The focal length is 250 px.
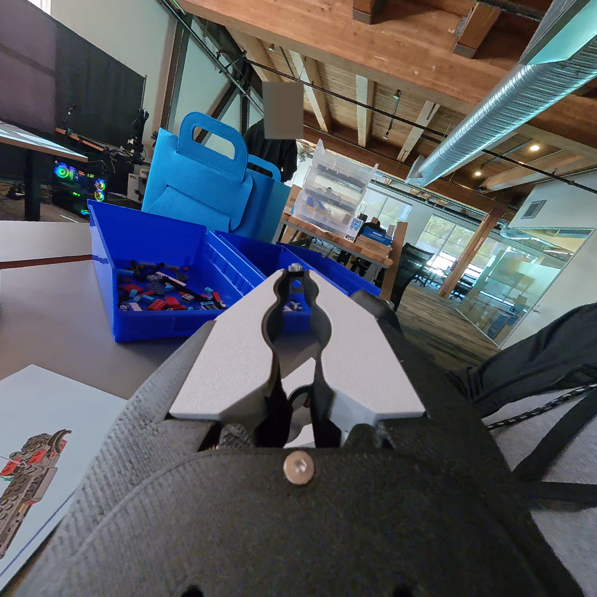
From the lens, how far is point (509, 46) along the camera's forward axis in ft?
8.821

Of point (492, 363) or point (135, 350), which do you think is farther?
point (492, 363)

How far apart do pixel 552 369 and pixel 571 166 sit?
18.685 feet

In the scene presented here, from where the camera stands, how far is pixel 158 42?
12.351 ft

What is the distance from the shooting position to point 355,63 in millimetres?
3099

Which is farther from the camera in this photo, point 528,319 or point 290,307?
point 528,319

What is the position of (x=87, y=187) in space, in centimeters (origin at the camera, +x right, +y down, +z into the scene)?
(-233.5, -123.4, 277.2)

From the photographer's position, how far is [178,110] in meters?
4.506

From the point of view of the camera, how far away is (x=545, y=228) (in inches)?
189.70

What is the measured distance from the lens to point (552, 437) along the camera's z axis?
0.783ft

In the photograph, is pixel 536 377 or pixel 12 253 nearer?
pixel 536 377

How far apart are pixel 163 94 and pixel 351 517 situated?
5.779 metres

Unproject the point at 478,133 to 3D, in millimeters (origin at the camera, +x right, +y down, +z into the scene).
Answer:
(2043, -1873, 2839)

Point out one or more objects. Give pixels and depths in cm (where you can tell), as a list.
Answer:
- lanyard (534,412): 27.1 cm
- blue box (375,233): 166.8 cm
- small card (355,224): 167.7 cm
- red sign (477,245)

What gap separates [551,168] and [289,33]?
15.292 ft

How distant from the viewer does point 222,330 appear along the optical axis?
0.090 meters

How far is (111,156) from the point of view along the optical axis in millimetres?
2771

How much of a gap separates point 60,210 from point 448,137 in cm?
492.8
